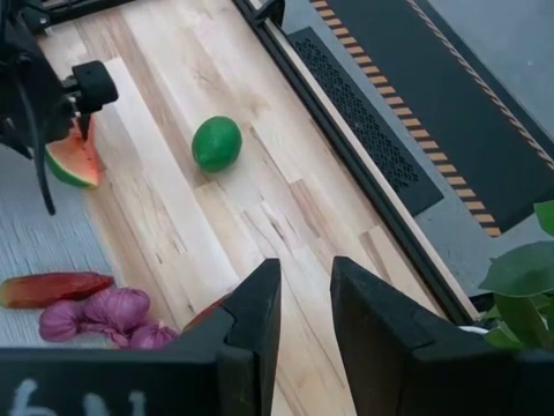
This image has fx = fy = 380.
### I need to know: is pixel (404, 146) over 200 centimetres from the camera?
nope

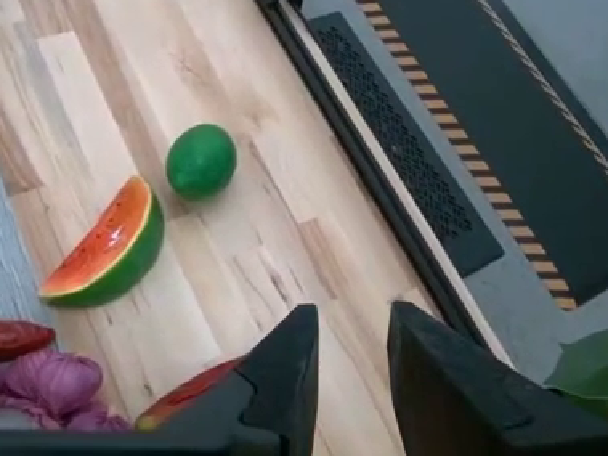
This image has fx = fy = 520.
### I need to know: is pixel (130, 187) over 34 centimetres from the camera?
yep

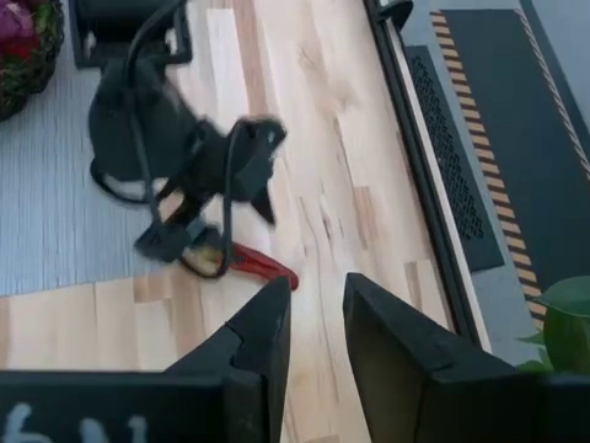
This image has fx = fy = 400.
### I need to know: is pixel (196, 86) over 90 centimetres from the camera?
nope

